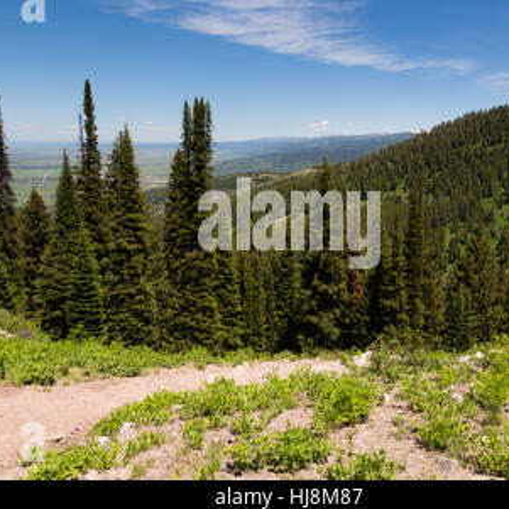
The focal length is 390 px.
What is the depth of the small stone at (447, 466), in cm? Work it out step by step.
Endpoints: (434, 465), (457, 465)
Physical span ≈ 35.6 cm
Span in pixels = 457 - 434 = 23 px
Distance = focal length * physical span / span in pixels = 390 * 35.6 / 23 = 603.7 cm
